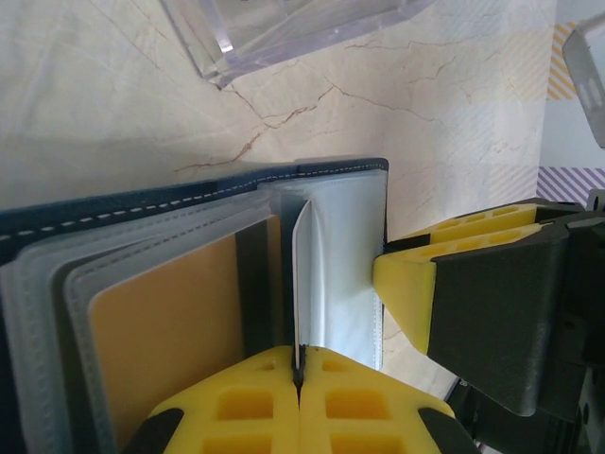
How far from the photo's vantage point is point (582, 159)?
477 millimetres

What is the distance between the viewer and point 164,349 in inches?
3.34

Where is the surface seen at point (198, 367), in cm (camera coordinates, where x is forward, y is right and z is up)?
(9.4, -2.5, -3.5)

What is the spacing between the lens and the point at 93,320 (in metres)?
0.071

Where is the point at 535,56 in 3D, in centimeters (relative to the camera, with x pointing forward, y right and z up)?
(34.9, 22.6, 16.3)

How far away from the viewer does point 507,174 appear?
0.336m

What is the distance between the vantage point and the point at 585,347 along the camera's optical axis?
109 millimetres

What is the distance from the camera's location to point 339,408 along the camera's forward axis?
6.9 centimetres

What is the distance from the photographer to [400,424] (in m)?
0.058

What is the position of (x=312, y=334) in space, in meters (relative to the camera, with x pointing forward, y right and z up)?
(0.131, 0.005, -0.038)

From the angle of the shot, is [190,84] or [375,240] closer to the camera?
[190,84]

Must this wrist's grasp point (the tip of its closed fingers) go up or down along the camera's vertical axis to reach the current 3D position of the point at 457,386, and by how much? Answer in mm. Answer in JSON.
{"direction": "down", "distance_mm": 102}

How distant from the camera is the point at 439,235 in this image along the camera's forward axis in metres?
0.160

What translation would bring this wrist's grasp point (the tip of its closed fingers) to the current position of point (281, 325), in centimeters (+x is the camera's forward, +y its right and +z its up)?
(2.9, -0.6, 0.3)

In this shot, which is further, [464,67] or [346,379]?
[464,67]

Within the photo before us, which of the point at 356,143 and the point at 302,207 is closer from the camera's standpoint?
the point at 302,207

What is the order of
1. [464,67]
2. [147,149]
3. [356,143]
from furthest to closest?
[464,67] > [356,143] > [147,149]

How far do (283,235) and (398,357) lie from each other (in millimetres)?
136

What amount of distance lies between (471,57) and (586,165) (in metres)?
0.370

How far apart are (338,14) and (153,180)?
8.8 centimetres

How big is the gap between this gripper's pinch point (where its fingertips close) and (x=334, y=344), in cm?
5.3

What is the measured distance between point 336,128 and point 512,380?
0.336 feet

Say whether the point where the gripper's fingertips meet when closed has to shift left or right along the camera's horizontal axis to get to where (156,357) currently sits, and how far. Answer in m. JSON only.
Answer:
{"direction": "left", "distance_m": 0.033}

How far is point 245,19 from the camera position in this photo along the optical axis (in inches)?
3.87

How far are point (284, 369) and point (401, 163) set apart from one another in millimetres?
129

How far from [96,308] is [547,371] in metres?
0.129

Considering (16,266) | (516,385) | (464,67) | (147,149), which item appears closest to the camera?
(16,266)
